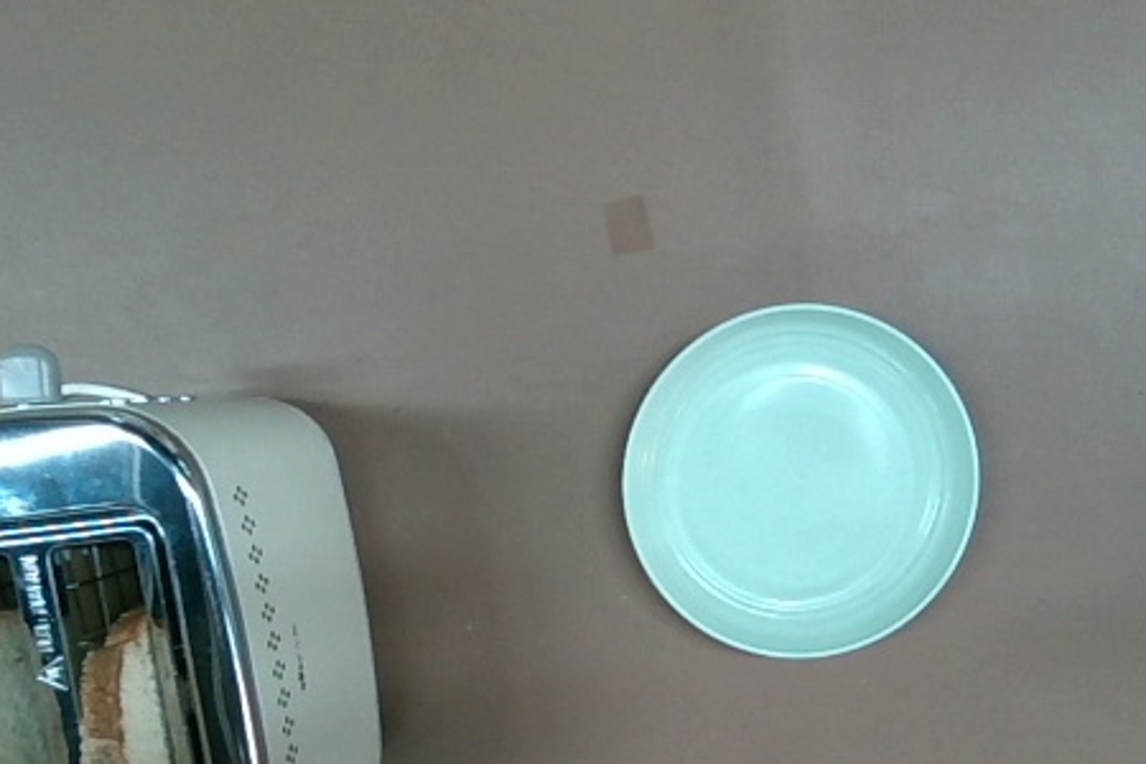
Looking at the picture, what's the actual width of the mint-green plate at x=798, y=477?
I'd estimate 0.199 metres.
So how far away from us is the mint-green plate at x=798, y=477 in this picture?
0.566 metres.
